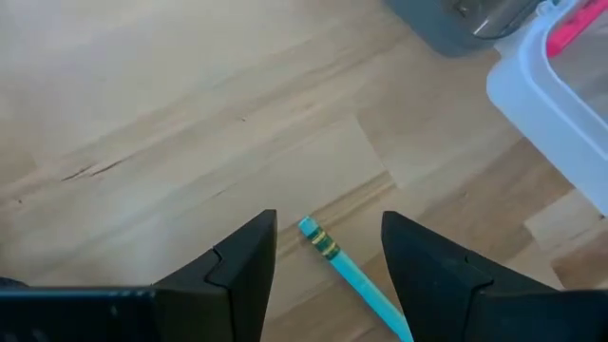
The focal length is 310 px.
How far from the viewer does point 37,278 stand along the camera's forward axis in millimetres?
124

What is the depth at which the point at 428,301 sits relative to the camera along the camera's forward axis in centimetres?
7.5

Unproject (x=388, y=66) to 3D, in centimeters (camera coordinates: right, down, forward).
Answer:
(4.1, -5.4, 15.4)

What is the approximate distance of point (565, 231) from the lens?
0.497ft

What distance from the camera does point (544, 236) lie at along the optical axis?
0.492 ft

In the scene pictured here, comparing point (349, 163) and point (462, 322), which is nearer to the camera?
point (462, 322)

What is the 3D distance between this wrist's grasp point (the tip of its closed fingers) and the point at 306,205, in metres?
0.032

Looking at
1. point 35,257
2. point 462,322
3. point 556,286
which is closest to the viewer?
point 462,322

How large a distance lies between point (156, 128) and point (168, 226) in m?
0.044

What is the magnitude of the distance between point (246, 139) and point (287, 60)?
0.144 feet

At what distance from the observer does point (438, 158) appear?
150 mm

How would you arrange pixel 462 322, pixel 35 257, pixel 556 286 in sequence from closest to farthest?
pixel 462 322 < pixel 35 257 < pixel 556 286

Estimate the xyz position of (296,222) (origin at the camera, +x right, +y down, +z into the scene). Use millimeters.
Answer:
(-4, 22, 138)

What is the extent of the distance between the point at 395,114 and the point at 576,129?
3.05 inches

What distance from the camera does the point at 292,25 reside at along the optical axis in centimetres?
15.2

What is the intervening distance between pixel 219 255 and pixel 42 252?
0.345 ft

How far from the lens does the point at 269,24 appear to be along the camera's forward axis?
0.151 meters

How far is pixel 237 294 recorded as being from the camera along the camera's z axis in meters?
0.063

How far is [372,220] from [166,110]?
0.107 m

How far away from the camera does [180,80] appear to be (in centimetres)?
14.2

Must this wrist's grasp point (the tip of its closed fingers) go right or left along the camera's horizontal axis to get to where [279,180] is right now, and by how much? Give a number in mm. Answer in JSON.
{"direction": "left", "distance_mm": 22}

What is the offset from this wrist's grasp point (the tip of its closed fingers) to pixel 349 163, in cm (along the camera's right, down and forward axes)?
(1.0, -2.4, 3.5)

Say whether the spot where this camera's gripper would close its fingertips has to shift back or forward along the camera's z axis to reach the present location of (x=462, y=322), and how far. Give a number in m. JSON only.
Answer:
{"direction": "back", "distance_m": 0.047}

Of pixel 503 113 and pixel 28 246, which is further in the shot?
pixel 503 113

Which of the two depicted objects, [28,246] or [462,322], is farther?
[28,246]

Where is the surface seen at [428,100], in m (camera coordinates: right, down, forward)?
(0.062, -0.037, 0.154)

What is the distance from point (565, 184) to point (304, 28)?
154 millimetres
